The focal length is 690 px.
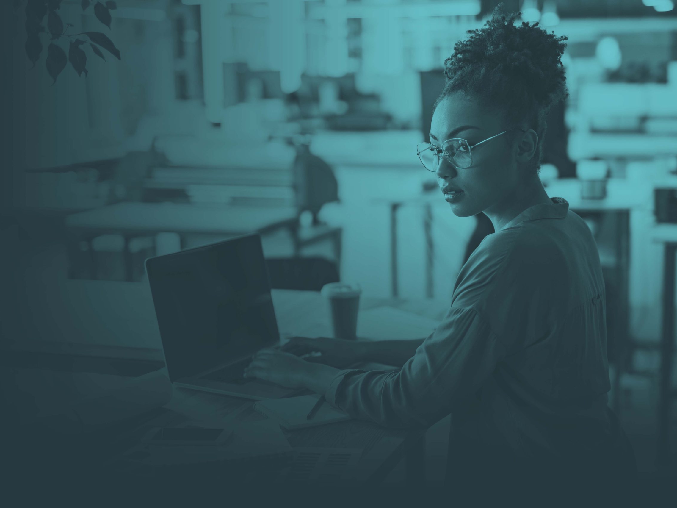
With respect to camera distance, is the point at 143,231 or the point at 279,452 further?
the point at 143,231

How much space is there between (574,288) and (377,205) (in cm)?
515

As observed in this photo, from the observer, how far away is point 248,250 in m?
1.36

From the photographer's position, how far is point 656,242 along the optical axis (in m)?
2.35

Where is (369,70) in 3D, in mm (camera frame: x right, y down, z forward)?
(390, -2311, 8723)

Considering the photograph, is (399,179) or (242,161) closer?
(242,161)

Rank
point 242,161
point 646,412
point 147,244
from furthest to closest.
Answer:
point 242,161 → point 147,244 → point 646,412

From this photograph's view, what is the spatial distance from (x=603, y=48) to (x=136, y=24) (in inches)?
160

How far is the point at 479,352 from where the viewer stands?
2.92 ft

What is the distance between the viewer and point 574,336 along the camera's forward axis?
0.93 m

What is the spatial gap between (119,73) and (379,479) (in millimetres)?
4640

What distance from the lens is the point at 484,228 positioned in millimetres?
2633

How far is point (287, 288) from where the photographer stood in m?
2.11

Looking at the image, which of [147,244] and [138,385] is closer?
[138,385]

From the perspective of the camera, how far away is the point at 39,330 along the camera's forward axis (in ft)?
8.06

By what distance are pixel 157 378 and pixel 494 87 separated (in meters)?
0.66

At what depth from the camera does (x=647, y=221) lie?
3511 millimetres

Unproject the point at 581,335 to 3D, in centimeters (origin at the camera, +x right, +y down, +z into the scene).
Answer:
(33, 11, 94)

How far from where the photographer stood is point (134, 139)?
16.5ft

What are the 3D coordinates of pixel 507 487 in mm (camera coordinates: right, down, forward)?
(231, 320, 954)

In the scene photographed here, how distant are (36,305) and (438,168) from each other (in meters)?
1.94

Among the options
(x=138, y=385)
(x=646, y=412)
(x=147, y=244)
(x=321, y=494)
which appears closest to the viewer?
(x=321, y=494)

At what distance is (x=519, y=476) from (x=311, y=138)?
22.0 ft
